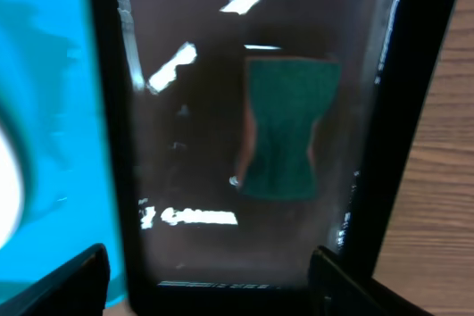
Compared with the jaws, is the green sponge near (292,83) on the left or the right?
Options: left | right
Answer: right
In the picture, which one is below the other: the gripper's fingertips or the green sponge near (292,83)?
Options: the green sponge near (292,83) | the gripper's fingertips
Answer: the gripper's fingertips
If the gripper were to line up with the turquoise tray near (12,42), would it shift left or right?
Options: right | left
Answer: left
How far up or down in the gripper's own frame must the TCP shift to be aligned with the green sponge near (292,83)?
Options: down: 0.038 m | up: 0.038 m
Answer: up: 0.038 m
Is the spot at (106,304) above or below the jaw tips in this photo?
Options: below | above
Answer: below
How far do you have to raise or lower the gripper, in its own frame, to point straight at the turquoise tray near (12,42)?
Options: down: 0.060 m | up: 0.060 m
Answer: up: 0.060 m
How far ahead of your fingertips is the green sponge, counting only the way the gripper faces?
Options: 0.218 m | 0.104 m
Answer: 0.104 m
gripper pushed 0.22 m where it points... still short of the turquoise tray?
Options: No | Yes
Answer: No
